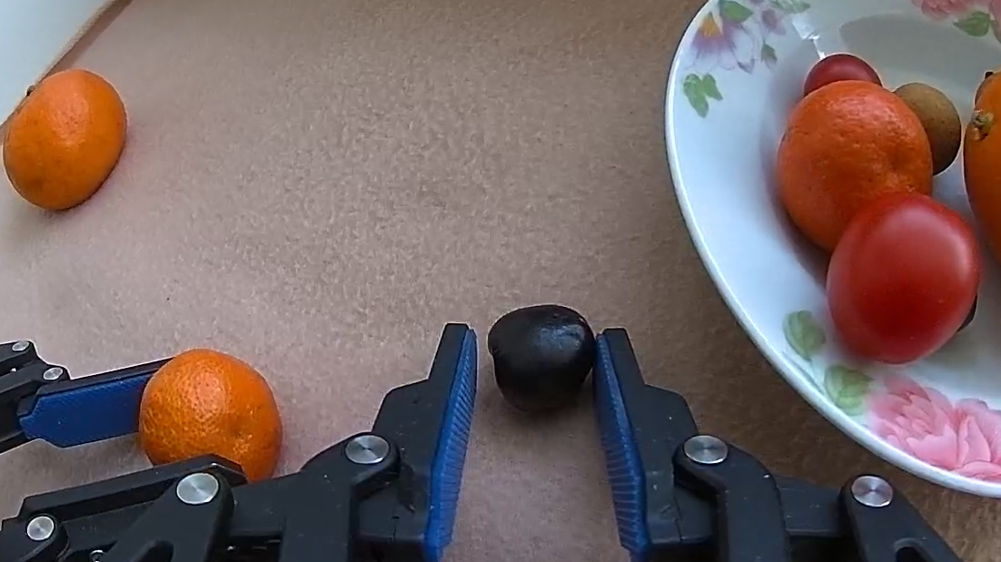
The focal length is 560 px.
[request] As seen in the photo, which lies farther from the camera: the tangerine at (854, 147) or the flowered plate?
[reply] flowered plate
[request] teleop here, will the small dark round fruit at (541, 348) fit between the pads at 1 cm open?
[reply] nope
